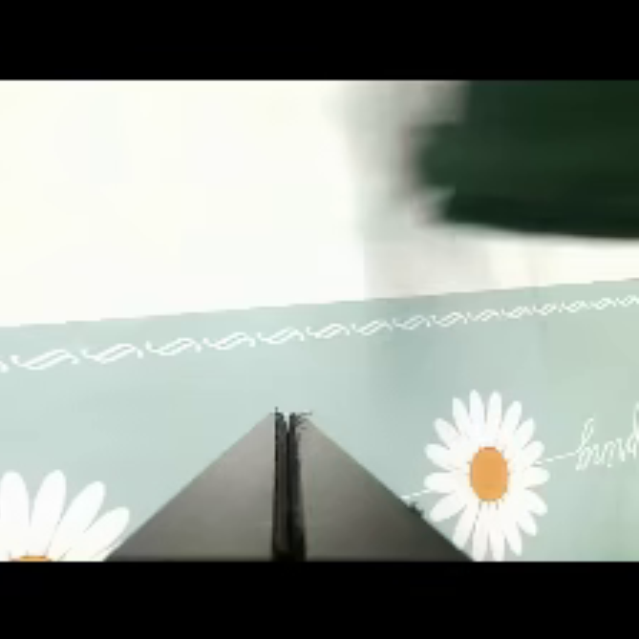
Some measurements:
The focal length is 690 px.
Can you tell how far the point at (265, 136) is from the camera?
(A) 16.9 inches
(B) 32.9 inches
(A)
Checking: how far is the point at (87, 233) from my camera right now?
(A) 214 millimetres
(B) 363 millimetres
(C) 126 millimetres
(B)
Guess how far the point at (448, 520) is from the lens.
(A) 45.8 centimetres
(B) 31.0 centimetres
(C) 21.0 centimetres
(A)
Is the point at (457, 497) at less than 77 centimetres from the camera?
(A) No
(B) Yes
(B)
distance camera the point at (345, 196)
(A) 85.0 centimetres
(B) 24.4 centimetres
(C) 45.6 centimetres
(C)
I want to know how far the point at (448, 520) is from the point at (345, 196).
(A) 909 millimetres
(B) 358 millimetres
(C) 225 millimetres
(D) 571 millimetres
(C)
